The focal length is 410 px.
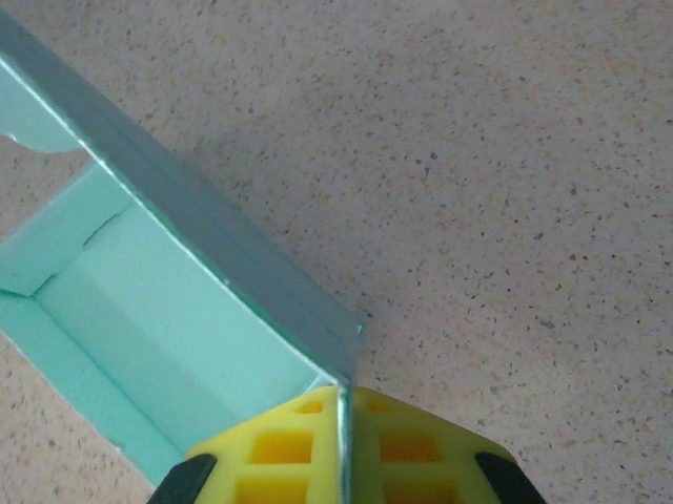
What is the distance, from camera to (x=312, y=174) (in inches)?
9.24

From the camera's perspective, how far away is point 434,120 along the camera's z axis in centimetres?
23.5

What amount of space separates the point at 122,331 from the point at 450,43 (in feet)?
0.81

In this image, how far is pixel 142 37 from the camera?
25.7 cm

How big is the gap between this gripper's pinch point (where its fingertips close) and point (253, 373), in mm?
131

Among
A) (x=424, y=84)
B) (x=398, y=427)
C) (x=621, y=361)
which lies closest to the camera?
(x=398, y=427)

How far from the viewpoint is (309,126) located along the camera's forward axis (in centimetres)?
24.0

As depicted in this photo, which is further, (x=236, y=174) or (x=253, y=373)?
(x=236, y=174)

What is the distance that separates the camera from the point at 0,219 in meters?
0.24

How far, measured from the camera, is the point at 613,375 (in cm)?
20.7

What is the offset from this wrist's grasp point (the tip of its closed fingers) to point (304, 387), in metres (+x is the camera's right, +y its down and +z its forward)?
(-0.019, 0.033, 0.119)

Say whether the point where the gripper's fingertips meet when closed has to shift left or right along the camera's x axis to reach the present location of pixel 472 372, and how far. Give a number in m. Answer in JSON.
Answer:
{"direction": "right", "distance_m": 0.068}

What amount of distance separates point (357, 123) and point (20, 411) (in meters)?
0.25

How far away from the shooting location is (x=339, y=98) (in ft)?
0.79

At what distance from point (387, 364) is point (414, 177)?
103 mm

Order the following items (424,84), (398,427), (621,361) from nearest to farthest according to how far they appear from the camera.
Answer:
(398,427), (621,361), (424,84)

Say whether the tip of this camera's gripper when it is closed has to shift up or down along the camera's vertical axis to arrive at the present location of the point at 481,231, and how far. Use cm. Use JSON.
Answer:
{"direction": "up", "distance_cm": 4.8}

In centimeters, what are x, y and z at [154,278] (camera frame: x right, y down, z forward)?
(-9.9, 1.2, 22.1)

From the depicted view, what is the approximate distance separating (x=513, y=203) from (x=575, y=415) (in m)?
0.11

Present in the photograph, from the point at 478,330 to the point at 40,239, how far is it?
22.5cm

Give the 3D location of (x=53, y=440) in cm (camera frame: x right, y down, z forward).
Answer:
(-15.4, 10.0, 22.0)

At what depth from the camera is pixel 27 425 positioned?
0.730 feet

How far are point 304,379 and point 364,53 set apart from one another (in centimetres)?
19.1

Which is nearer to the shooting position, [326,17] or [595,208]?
[595,208]

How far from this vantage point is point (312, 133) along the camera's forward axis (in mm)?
239

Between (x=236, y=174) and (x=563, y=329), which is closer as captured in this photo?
(x=563, y=329)

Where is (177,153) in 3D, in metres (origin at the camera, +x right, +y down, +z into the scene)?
(-0.095, -0.061, 0.242)
